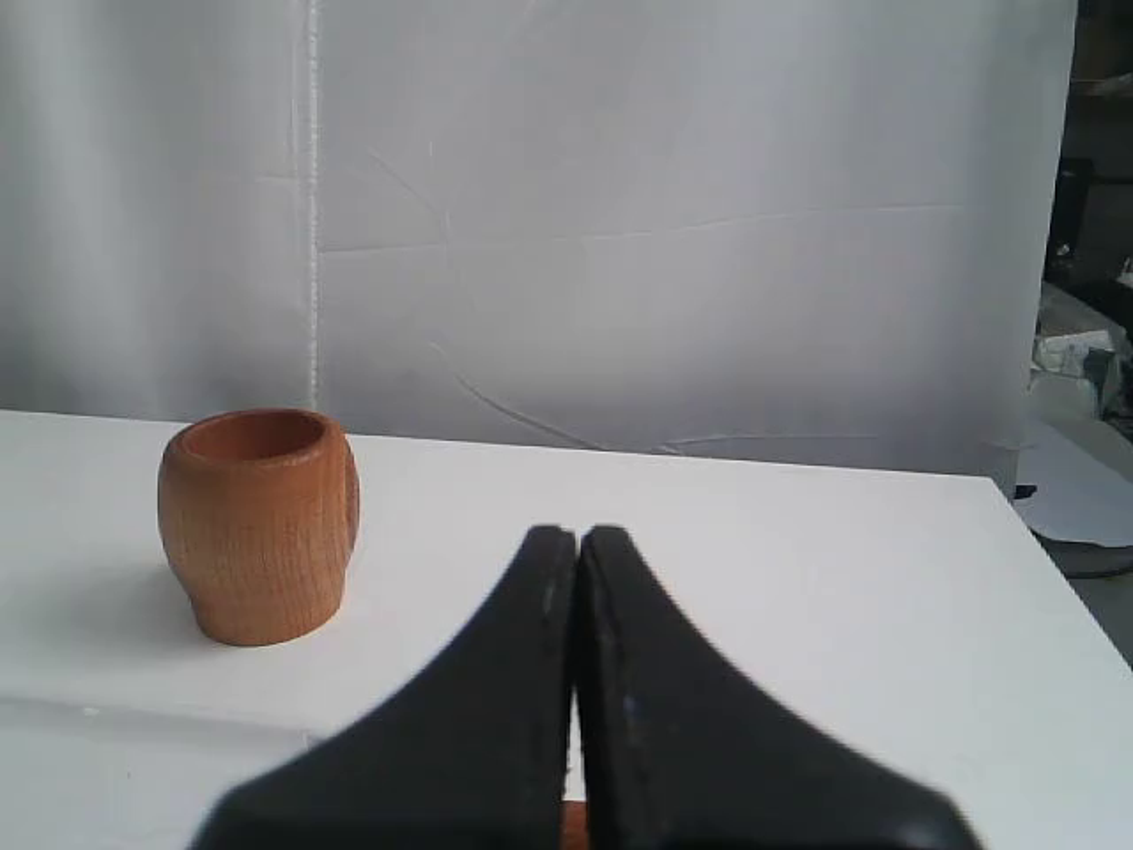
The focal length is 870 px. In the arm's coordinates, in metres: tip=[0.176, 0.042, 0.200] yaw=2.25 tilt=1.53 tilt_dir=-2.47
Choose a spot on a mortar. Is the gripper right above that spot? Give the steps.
Mortar: pixel (261, 523)
Spot straight below the gripper: below the image
Offset right in the image ≈ -0.151 m
Offset up in the image ≈ 0.292 m
Image right, in the arm's axes = (cos(yaw), sin(yaw)) = (cos(2.25), sin(2.25)) = (-0.628, 0.778)
Image up, in the arm's axes = (-sin(yaw), cos(yaw)) = (-0.778, -0.628)
Move = offset right × image right + offset up × image up = -0.151 × (-0.628, 0.778) + 0.292 × (-0.778, -0.628) = (-0.132, -0.301) m
Target = tip + move = (0.176, 0.042) + (-0.132, -0.301) = (0.044, -0.259) m
Distance to move = √((-0.132)² + (-0.301)²) = 0.329 m
Lined up (within 0.02 m)? 0.329 ≥ 0.02, so no
